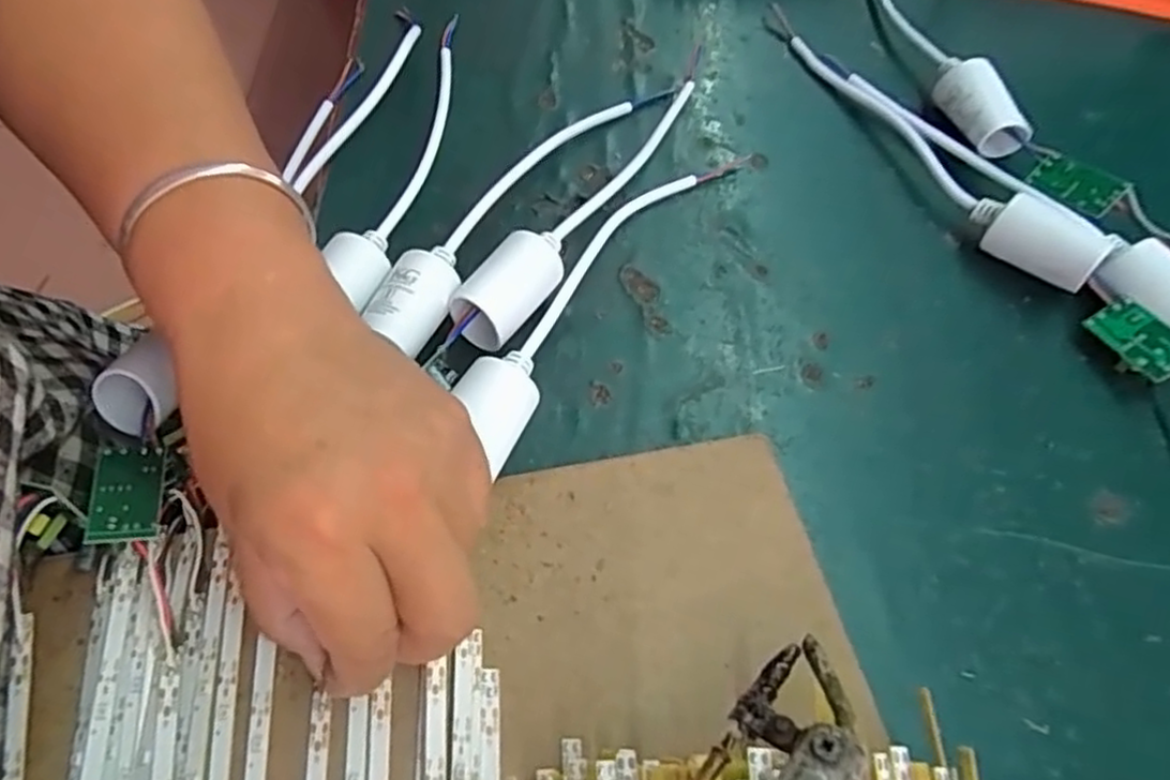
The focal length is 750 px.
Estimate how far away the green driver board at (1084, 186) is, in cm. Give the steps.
Endpoints: (1028, 150), (1124, 195)
True size ≈ 4.8 cm
Apparent size = √((1124 − 1028)² + (195 − 150)²) = 106 px
Distance from the camera = focal length × true size ÷ apparent size = 750 × 4.8 ÷ 106 = 34.0 cm
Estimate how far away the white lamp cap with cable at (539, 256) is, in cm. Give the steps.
Endpoints: (693, 73), (450, 334)
True size ≈ 15.6 cm
Apparent size = √((693 − 450)² + (334 − 73)²) = 357 px
Distance from the camera = focal length × true size ÷ apparent size = 750 × 15.6 ÷ 357 = 32.8 cm
